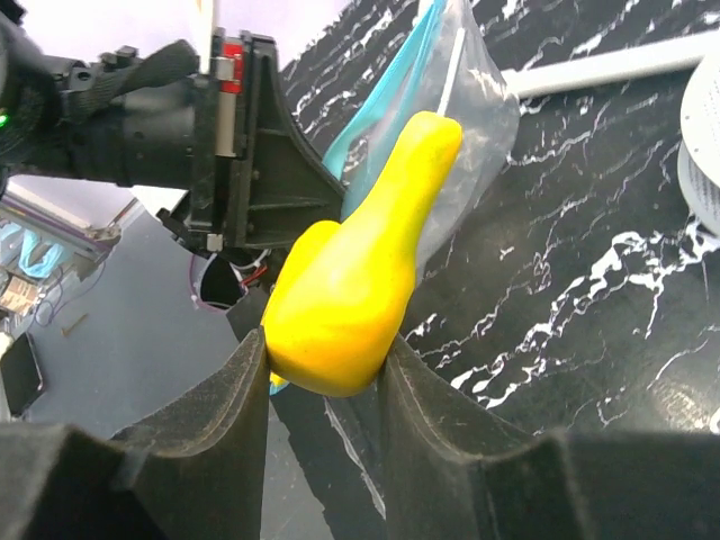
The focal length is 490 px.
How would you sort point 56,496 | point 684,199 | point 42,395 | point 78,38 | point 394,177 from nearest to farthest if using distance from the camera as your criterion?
point 56,496 → point 394,177 → point 684,199 → point 78,38 → point 42,395

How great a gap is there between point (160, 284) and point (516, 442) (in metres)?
0.70

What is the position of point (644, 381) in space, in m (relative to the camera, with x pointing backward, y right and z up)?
(-0.371, 0.210, -0.083)

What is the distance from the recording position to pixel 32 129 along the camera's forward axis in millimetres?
169

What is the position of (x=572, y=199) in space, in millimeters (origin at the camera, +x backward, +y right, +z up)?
(-457, 193, 64)

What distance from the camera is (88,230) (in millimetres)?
799

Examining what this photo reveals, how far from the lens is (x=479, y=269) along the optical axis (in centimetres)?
47.1

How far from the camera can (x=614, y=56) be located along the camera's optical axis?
0.47 meters

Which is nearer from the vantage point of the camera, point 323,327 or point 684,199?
point 323,327

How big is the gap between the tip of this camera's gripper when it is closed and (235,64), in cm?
12.9

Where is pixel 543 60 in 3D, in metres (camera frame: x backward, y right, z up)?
(-0.537, 0.197, 0.227)

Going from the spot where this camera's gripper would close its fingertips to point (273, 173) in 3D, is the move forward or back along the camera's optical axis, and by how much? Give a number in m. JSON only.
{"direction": "forward", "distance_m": 0.100}

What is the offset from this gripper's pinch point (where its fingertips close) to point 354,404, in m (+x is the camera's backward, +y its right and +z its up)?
(-0.325, 0.005, -0.110)

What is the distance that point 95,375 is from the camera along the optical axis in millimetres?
681

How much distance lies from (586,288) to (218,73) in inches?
13.54

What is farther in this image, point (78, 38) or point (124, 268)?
point (124, 268)

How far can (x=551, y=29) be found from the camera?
0.55 m

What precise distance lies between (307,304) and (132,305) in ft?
2.24

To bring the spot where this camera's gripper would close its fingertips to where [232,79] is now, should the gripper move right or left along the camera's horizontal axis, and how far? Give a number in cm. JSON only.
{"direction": "left", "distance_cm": 4.4}

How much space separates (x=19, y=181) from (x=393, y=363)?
0.82 meters

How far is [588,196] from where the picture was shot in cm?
45.1

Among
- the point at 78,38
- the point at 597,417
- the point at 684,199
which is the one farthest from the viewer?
the point at 78,38

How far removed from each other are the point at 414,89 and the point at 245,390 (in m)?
0.17

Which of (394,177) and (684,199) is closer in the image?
(394,177)

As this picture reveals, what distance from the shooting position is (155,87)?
0.718 feet

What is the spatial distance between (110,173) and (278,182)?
0.08 m

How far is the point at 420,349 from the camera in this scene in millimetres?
466
